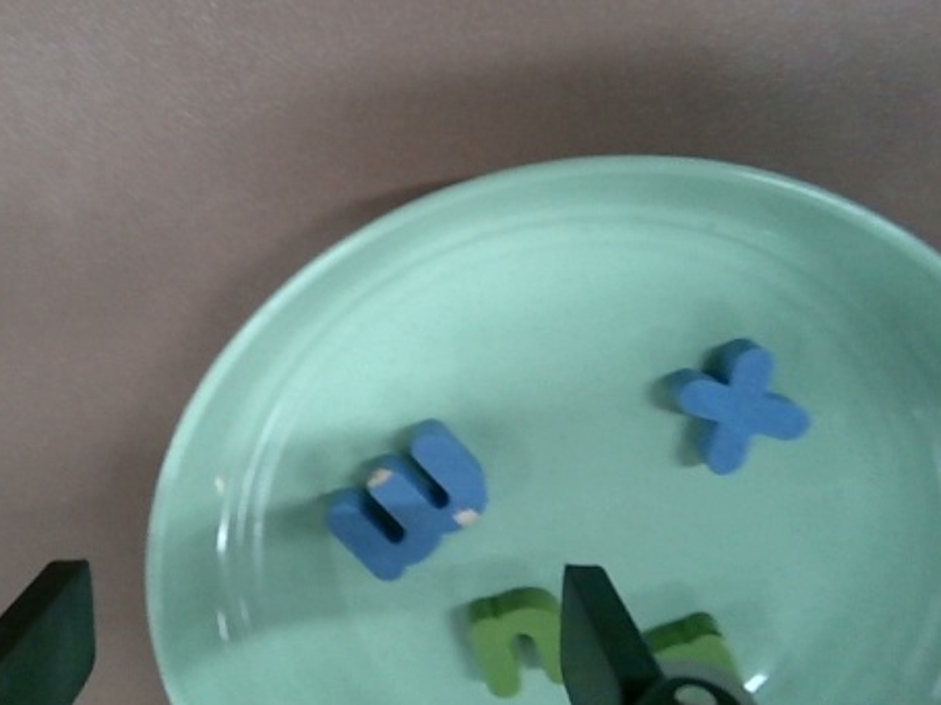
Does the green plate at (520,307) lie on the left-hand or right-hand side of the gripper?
I'm going with right.

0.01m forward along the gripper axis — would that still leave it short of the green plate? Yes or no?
Yes.

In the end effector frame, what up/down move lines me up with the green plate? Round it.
Approximately 0.06m up.

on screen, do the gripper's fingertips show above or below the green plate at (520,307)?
The gripper's fingertips appear below the green plate at (520,307) in the image.

